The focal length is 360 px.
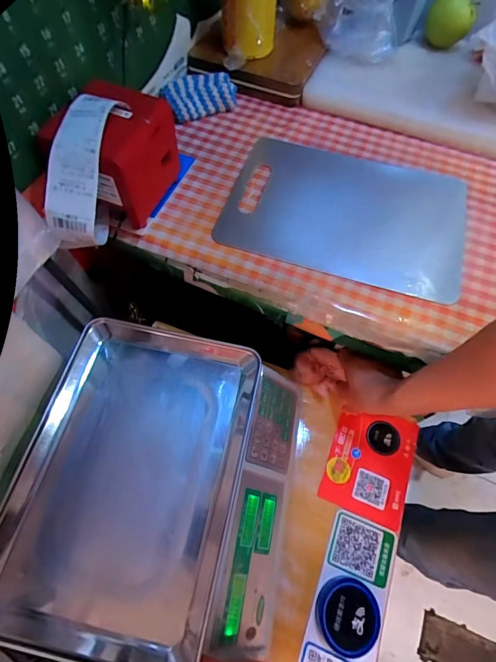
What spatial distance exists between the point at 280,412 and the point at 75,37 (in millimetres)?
547

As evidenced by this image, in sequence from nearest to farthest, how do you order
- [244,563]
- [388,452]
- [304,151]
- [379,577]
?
[244,563] → [379,577] → [388,452] → [304,151]

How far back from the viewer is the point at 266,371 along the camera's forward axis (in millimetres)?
500

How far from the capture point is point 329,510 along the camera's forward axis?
50.5cm

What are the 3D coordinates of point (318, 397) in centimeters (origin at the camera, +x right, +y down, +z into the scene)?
(11.0, 10.3, 56.0)

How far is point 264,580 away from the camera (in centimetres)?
45.3

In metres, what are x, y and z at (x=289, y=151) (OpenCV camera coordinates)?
(0.069, -0.302, 0.601)

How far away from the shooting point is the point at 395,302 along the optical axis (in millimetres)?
460

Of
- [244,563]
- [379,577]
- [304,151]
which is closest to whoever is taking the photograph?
[244,563]

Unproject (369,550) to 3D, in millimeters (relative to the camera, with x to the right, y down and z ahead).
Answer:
(163, 294, 479)

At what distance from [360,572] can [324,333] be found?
12.44 inches

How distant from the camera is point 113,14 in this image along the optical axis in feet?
1.59

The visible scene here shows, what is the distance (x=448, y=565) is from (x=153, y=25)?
38.30 inches

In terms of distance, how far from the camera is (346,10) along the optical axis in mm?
656

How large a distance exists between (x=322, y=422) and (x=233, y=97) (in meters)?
0.57

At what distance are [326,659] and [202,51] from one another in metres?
0.95

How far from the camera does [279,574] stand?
463mm

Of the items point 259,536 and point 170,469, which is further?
point 170,469

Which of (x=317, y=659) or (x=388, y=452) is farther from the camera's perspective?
(x=388, y=452)

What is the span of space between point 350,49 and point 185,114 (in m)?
0.34

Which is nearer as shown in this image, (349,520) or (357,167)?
(349,520)

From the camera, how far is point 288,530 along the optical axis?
19.13 inches

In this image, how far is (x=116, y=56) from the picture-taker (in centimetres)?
51.0
